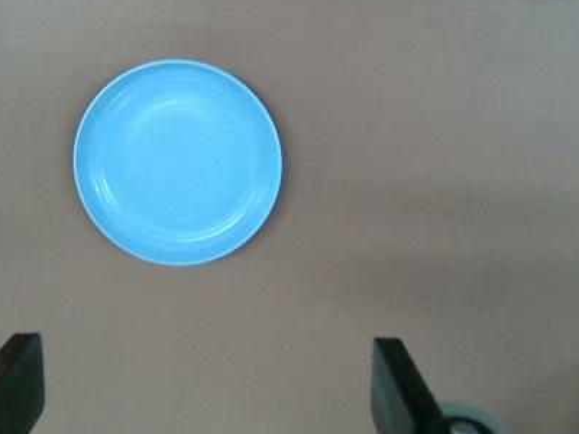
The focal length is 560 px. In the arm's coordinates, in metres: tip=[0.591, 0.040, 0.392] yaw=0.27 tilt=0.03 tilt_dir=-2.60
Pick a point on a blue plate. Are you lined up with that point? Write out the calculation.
Blue plate: at (177, 162)
Going straight down, the gripper lands at: (244, 159)
Gap right in the image ≈ -0.066 m
Gap up in the image ≈ -0.002 m
Image right, in the arm's axes = (cos(yaw), sin(yaw)) = (cos(0.27), sin(0.27)) = (0.964, 0.267)
Image up, in the arm's axes = (-sin(yaw), cos(yaw)) = (-0.267, 0.964)
Move = gap right · image right + gap up · image up = -0.066 · (0.964, 0.267) + (-0.002) · (-0.267, 0.964) = (-0.063, -0.020) m
New position = tip + move = (0.591, 0.040) + (-0.063, -0.020) = (0.528, 0.020) m
Distance to move = √((-0.063)² + (-0.020)²) = 0.066 m
Lined up (within 0.02 m)? 0.066 ≥ 0.02, so no
